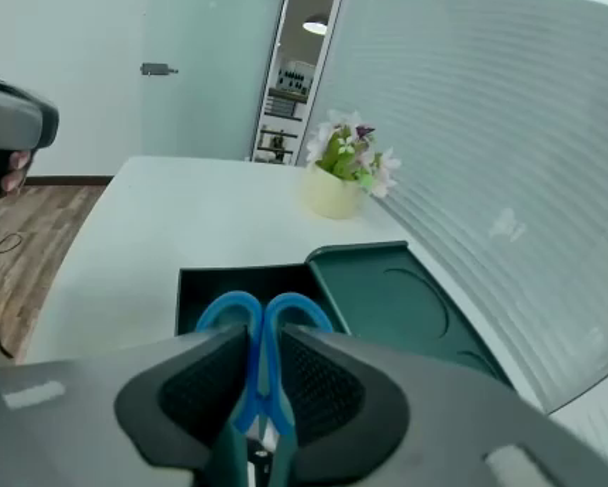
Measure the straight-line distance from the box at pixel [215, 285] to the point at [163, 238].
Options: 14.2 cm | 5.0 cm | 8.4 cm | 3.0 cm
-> 14.2 cm
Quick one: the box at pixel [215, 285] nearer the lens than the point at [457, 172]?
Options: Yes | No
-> Yes
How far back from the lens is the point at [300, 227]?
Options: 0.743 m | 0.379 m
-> 0.379 m
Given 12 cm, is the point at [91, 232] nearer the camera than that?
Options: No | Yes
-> No
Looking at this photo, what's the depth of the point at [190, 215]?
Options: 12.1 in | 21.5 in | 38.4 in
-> 12.1 in
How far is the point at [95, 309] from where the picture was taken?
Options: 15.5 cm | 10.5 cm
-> 15.5 cm
